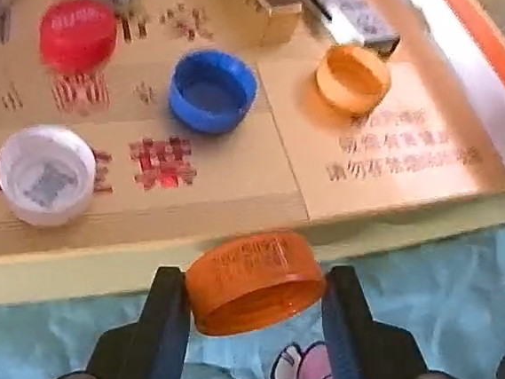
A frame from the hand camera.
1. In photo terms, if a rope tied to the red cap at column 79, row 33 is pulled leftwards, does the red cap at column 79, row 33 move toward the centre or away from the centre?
away from the centre
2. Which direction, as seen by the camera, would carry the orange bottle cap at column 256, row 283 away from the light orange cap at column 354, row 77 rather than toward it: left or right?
left
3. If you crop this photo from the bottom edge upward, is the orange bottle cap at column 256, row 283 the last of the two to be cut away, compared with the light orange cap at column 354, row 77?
no
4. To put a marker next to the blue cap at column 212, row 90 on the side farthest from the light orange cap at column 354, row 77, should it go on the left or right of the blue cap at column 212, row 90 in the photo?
left
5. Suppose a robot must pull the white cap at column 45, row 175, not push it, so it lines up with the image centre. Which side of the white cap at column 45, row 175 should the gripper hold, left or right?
right
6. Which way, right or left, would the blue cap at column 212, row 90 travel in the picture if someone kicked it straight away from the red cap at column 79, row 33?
right
